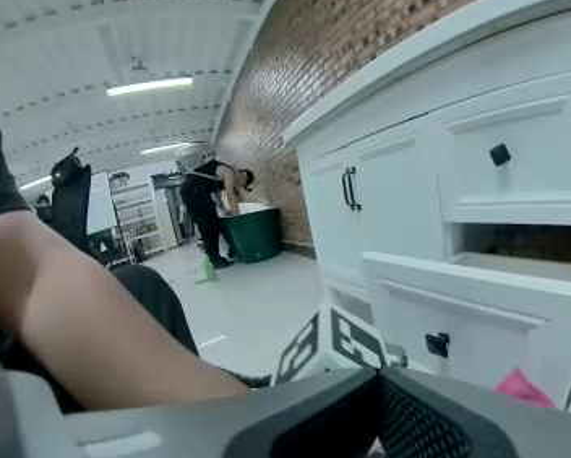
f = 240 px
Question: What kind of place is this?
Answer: It is an indoor room with a brick wall and a pale, shiny floor.

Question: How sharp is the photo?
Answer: Somewhat soft and blurry

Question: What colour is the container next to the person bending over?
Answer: Green

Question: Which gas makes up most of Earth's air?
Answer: Nitrogen

Question: How far from the camera would you say the point at (154,244) is?
Answer: approx. 549.1 centimeters

Question: i need the depth for the cabinet near (508,194)
Answer: approx. 28.0 centimeters

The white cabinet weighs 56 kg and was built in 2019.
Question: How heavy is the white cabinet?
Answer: 56 kg

